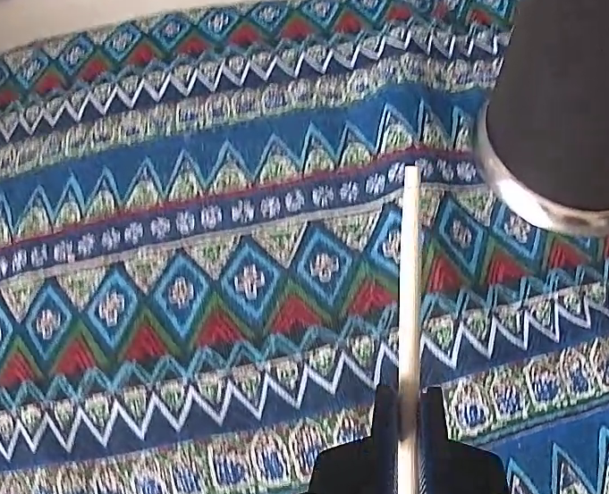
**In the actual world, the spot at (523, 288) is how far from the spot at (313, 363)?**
The distance of the spot at (523, 288) from the spot at (313, 363) is about 4.4 inches.

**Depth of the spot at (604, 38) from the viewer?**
The distance from the camera to the spot at (604, 38) is 7.4 inches.

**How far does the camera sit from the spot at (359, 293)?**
The camera sees the spot at (359, 293) at a depth of 10.3 inches.

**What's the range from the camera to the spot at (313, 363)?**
The distance between the lens and the spot at (313, 363) is 9.7 inches.

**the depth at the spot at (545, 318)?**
The distance between the lens and the spot at (545, 318) is 9.9 inches.

